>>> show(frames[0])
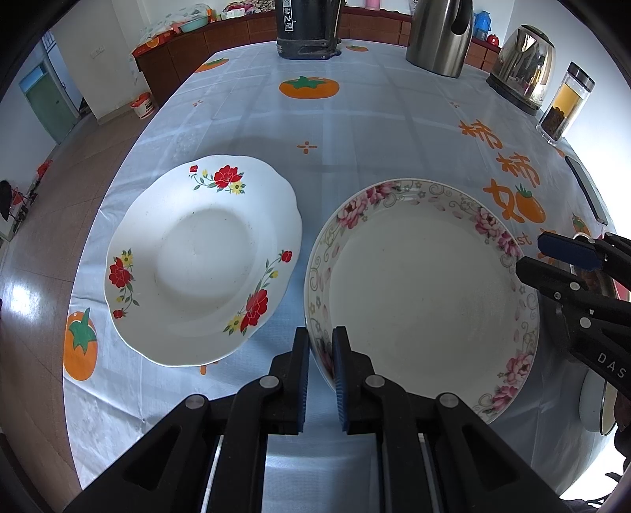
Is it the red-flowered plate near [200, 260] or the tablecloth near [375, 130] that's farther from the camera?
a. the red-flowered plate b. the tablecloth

b.

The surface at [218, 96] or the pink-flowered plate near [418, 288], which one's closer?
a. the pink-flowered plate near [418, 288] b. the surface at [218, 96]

a.

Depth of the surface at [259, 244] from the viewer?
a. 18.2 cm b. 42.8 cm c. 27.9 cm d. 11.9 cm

a.

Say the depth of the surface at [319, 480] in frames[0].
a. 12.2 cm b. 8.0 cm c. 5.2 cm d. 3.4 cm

a.

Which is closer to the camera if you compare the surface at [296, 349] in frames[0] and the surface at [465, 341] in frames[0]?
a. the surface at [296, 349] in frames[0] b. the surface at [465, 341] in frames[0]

a.

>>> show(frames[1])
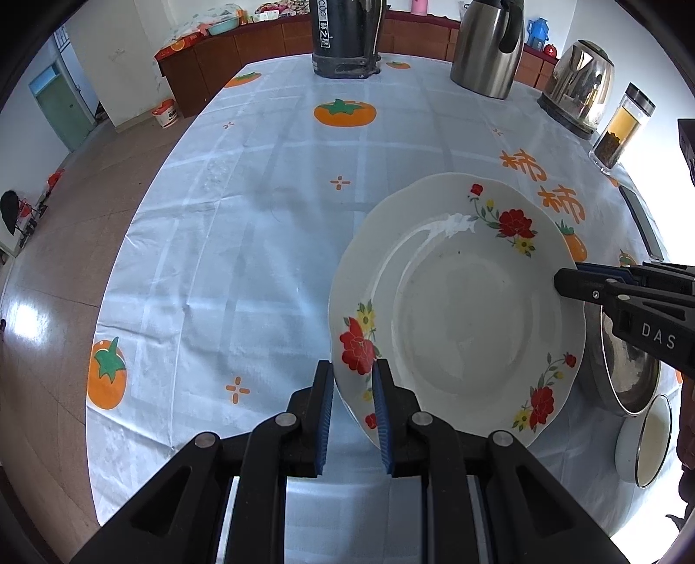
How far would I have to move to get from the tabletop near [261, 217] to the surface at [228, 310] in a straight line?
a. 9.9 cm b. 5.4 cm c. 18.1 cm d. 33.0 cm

a.

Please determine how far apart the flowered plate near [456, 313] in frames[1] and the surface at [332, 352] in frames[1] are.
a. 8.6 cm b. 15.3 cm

a.

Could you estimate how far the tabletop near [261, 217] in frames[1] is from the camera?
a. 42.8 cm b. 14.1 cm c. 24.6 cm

c.

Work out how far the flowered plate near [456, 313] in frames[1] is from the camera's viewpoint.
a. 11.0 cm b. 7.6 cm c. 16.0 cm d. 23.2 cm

c.

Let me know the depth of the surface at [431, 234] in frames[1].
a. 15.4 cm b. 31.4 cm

a.

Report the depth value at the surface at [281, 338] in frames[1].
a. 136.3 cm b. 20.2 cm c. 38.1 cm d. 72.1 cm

b.

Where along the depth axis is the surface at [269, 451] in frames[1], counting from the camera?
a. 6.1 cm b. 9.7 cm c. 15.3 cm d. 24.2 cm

a.

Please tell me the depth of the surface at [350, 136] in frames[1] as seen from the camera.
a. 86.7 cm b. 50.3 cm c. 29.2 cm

c.

